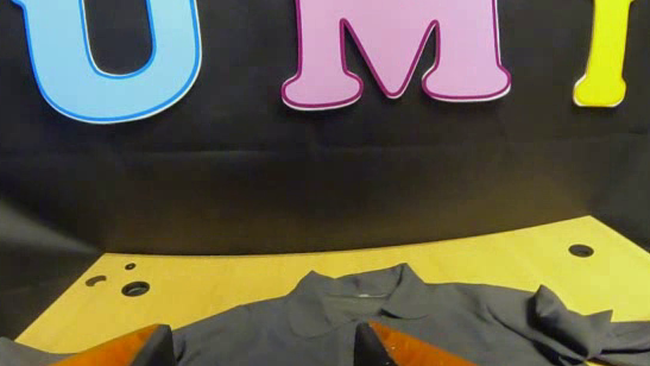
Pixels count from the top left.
Depth estimate for the counter seen at (220,277), please. Give it in cm.
Answer:
approximately 65.3 cm
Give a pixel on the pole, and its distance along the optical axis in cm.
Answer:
The camera can't see the pole from here.
Estimate the distance from the camera to the spot at (528,330). Give it in cm.
Answer:
approximately 41.5 cm
Find the real distance, not the image one, between the spot at (279,309) and the spot at (2,193). Give it in cm.
Answer:
approximately 60.3 cm
